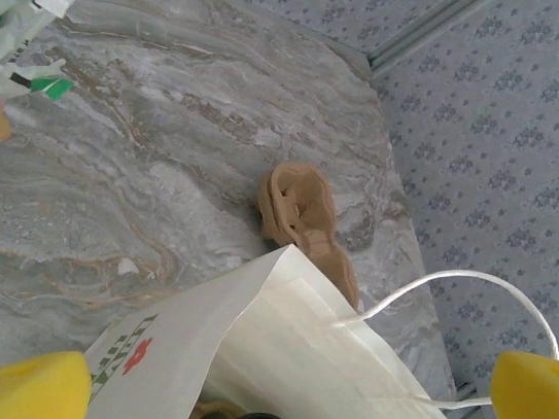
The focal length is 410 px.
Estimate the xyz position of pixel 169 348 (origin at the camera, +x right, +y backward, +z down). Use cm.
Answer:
(-5.9, -21.4, 7.5)

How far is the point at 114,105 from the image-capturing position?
1.524ft

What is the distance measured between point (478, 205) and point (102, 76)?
69.3cm

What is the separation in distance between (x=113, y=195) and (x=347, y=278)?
30.3cm

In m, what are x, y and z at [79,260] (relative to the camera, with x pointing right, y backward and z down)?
(-0.193, -0.388, 0.050)

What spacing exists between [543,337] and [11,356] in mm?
790

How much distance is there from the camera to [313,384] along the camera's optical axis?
0.991 ft

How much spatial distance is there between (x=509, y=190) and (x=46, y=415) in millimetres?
826

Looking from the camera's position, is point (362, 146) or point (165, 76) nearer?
point (165, 76)

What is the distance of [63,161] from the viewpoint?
1.339 feet

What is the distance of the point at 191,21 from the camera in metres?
0.587

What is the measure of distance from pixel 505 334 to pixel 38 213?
0.784 m

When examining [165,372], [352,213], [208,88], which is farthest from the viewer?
[352,213]

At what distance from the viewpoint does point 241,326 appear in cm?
29.5

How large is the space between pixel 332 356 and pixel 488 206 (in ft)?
2.097

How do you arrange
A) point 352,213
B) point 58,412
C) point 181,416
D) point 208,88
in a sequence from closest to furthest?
point 58,412 < point 181,416 < point 208,88 < point 352,213

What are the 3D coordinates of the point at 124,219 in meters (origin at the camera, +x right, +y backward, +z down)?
(-0.165, -0.430, 0.011)

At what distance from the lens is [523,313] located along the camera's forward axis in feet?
2.371

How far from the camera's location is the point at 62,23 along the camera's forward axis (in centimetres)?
45.5

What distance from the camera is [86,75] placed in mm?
455

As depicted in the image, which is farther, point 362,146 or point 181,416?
point 362,146

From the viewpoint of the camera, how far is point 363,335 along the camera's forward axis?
0.238 meters
